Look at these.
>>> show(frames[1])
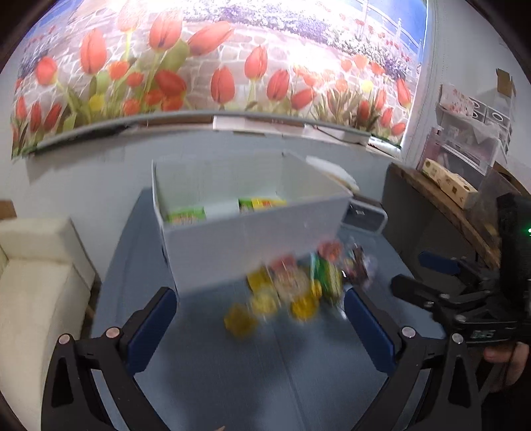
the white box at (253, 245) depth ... 26.2cm.
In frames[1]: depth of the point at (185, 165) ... 34.7cm.
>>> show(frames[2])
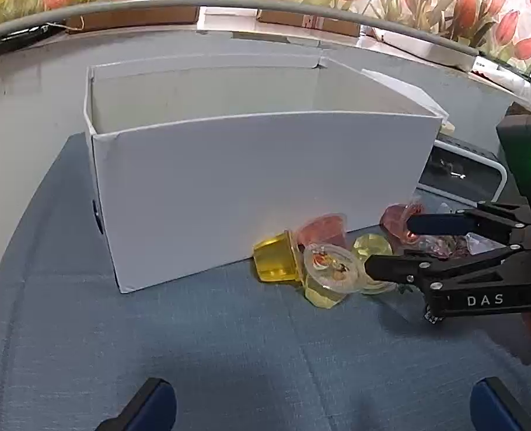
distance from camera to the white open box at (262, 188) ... 25.0cm.
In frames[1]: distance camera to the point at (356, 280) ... 30.2cm.
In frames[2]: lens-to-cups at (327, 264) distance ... 24.4cm.
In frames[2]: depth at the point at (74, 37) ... 46.3cm.
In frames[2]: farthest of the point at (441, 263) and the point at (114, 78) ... The point at (114, 78).
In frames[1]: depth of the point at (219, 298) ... 26.4cm.
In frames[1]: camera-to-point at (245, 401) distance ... 16.2cm.
